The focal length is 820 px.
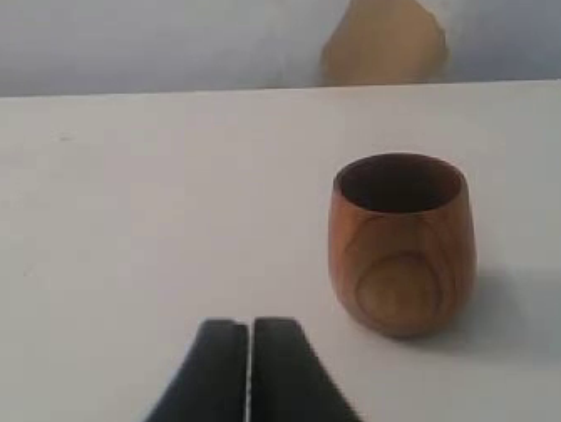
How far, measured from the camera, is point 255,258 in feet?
1.659

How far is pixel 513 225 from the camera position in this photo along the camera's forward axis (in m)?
0.523

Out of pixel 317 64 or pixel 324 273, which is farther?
pixel 317 64

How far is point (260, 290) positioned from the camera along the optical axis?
1.562ft

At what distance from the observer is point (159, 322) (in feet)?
1.491

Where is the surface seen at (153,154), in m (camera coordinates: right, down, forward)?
(-0.101, -0.044, 0.646)

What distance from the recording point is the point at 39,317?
0.465m

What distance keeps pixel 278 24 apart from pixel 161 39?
0.374 feet

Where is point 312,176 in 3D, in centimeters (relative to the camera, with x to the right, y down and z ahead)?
(2.3, -2.5, 59.7)

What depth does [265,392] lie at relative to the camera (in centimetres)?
9.7

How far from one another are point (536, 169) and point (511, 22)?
8.00 inches

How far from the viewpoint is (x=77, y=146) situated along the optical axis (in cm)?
67.1

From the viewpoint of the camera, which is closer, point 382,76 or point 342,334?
point 342,334

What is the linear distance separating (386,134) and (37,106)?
1.085ft

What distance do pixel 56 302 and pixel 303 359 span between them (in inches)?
15.71

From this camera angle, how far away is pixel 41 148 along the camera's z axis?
672mm

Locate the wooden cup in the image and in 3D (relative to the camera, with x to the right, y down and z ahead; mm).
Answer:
(401, 241), at (57, 14, 395)

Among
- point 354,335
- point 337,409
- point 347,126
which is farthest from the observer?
point 347,126
